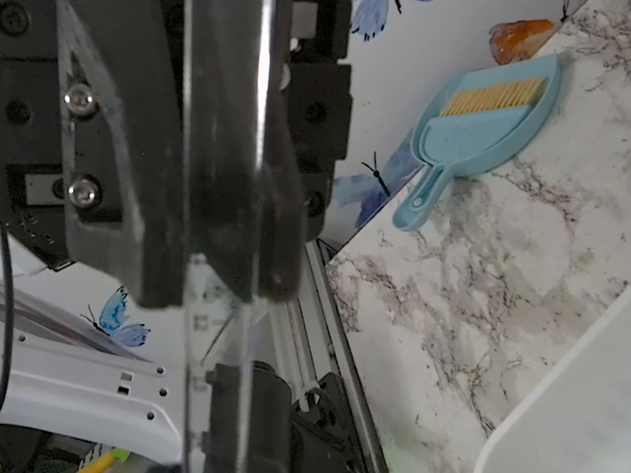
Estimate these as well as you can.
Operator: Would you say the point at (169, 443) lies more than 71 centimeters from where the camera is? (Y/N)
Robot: N.
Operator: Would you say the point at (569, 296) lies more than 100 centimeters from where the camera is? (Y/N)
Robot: N.
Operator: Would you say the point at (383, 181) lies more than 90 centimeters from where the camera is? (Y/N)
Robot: N.
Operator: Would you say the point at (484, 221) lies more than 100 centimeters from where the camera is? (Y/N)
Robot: N.
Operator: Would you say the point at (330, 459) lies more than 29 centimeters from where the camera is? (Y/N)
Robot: Y.
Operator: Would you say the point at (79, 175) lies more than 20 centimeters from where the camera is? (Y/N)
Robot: N.
